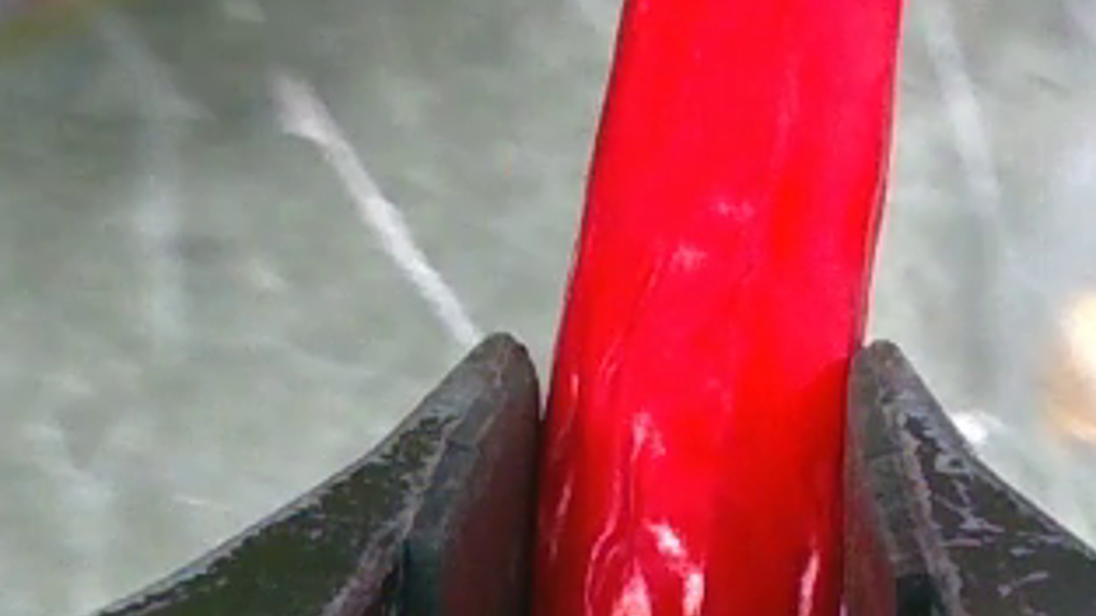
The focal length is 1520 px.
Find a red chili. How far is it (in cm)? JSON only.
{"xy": [751, 106], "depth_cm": 13.6}
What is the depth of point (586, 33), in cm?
47.8
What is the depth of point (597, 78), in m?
0.475
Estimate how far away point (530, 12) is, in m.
0.474
